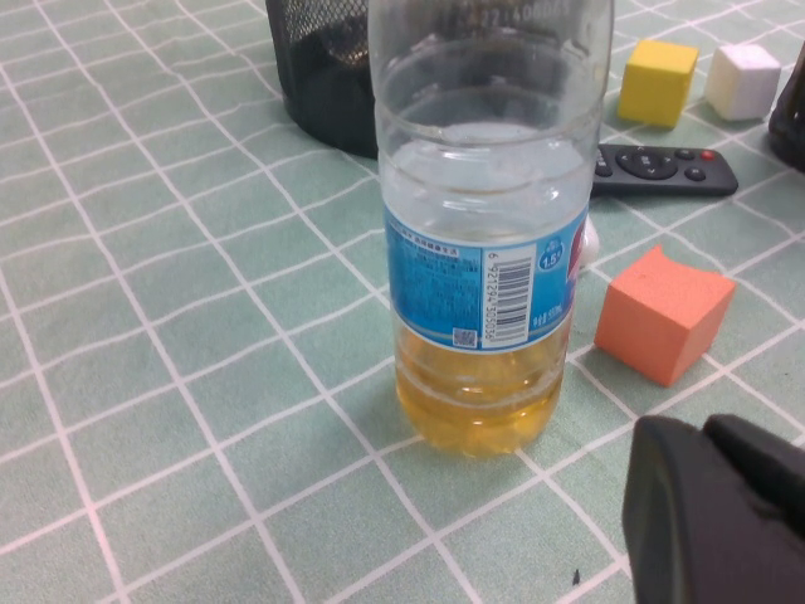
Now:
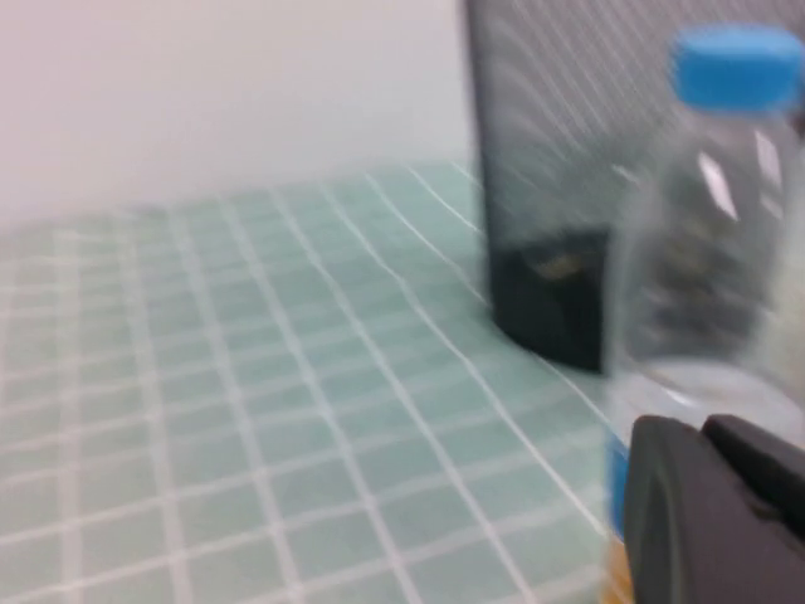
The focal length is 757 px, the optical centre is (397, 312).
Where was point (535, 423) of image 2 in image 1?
[336, 221]
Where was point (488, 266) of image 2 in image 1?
[277, 51]
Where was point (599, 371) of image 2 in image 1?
hidden
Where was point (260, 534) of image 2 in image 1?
[19, 375]
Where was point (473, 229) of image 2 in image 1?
[263, 15]
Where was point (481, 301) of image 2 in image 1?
[273, 94]
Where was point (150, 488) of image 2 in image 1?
out of view
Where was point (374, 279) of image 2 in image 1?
[152, 82]
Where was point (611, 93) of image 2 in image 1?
out of view
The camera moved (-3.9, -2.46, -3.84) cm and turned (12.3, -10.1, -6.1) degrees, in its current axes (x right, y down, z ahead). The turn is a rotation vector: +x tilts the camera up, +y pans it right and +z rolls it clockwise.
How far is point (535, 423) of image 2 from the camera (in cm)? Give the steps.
In image 1: (336, 221)
Lens distortion: small
With the camera's turn undone = (336, 221) rotated by (-12.3, 10.1, 6.1) degrees = (471, 385)
Shift in x = 471 - 535 = -64 px
Pixels from centre = 471 - 397 = 74 px
Depth = (focal length * move right - pixels from centre * move ahead) / shift = (757 * (-3.9) - 74 * (-3.84)) / (-64) = (-2952.3 - (-284.16)) / (-64) = -2668.14 / (-64) = 41.7 cm
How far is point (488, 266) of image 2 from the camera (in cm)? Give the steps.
In image 1: (277, 51)
Lens distortion: small
With the camera's turn undone = (277, 51) rotated by (-12.3, 10.1, 6.1) degrees = (433, 221)
Shift in x = 433 - 488 = -55 px
Pixels from centre = 433 - 397 = 36 px
Depth = (focal length * move right - pixels from centre * move ahead) / shift = (757 * (-3.9) - 36 * (-3.84)) / (-55) = (-2952.3 - (-138.24)) / (-55) = -2814.06 / (-55) = 51.2 cm
